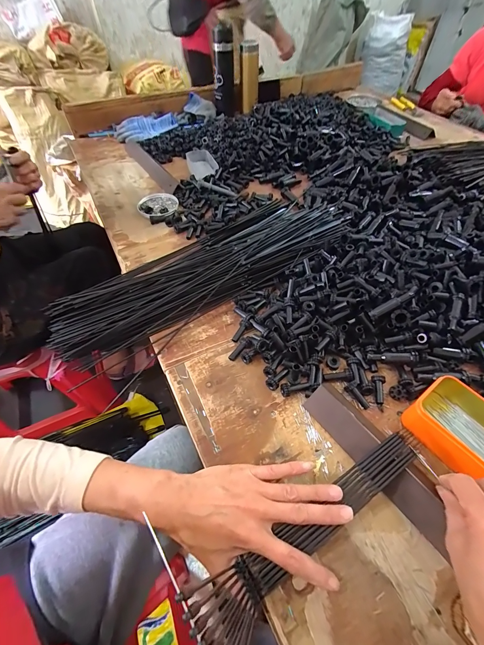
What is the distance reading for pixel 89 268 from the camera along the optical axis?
786mm

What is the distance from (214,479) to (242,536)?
5.8cm

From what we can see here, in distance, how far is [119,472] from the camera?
0.317 meters

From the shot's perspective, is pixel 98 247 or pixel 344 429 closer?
pixel 344 429

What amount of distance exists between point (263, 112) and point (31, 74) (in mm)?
1501

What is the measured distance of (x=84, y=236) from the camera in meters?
0.828

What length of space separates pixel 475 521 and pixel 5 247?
104.1cm

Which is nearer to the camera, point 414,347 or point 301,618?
point 301,618

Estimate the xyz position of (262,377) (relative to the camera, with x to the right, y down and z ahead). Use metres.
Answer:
(0.029, 0.077, 0.410)

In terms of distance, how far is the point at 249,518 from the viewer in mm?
288

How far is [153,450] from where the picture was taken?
0.402 m

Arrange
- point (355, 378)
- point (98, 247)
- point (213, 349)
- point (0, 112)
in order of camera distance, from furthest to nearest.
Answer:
1. point (0, 112)
2. point (98, 247)
3. point (213, 349)
4. point (355, 378)

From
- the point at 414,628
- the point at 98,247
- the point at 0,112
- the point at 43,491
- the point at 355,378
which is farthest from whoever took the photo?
the point at 0,112

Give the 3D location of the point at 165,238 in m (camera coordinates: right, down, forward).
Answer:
(-0.159, -0.173, 0.605)

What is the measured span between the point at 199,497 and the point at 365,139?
97.9cm

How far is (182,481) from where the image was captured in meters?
0.315

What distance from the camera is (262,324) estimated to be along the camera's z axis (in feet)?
1.483

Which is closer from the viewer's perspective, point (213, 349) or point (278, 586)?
point (278, 586)

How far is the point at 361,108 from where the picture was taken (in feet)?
3.248

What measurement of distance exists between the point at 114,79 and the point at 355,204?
179.0cm

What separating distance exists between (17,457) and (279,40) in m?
1.684

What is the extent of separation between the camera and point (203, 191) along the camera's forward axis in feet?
2.239

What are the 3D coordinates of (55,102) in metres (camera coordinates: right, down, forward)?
(-0.961, -1.134, 1.506)
